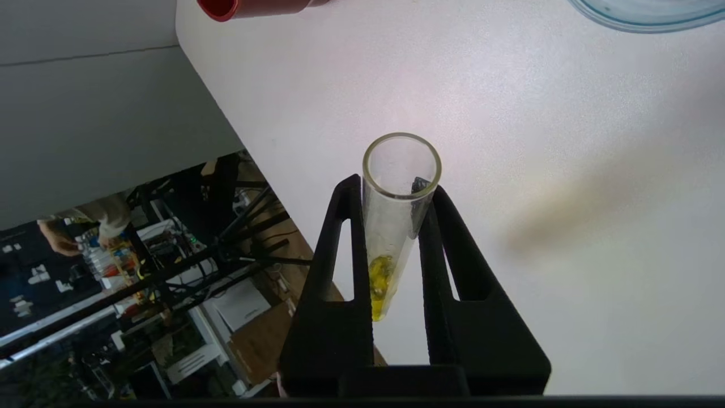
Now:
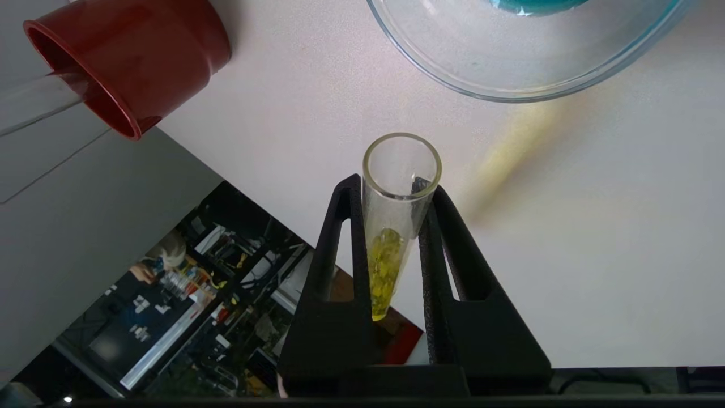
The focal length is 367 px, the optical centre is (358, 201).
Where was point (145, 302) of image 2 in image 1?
[45, 275]
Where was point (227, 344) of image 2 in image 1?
[121, 347]
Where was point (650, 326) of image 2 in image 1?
[645, 346]
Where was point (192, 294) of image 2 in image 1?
[107, 279]
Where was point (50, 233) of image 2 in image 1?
[29, 122]
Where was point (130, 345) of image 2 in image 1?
[3, 316]
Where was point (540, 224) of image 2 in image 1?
[575, 215]
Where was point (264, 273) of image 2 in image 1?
[193, 283]
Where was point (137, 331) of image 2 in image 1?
[19, 303]
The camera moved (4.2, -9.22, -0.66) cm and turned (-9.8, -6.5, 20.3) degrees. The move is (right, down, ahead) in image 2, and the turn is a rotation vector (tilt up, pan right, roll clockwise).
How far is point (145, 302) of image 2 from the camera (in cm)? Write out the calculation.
Match in image 1: (45, 275)
Lens distortion: small
With the camera's turn undone = (45, 275) rotated by (9.8, 6.5, -20.3) degrees = (149, 294)
Shift in y = 294 - 302 = -8 px, too small to triangulate
Depth ≈ 408.4 cm
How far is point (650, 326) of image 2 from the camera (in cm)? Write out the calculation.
Match in image 1: (645, 346)
Lens distortion: small
With the camera's turn undone = (645, 346) rotated by (9.8, 6.5, -20.3) degrees = (733, 168)
Shift in y = 168 - 326 = -158 px
Pixels from centre = 168 - 201 = -33 px
Depth = (focal length × move down - pixels from centre × move ahead) / shift = (367 × (-9.22) - (-33) × (-0.66)) / (-158) = (-3383.74 - 21.78) / (-158) = -3405.52 / (-158) = 21.6 cm
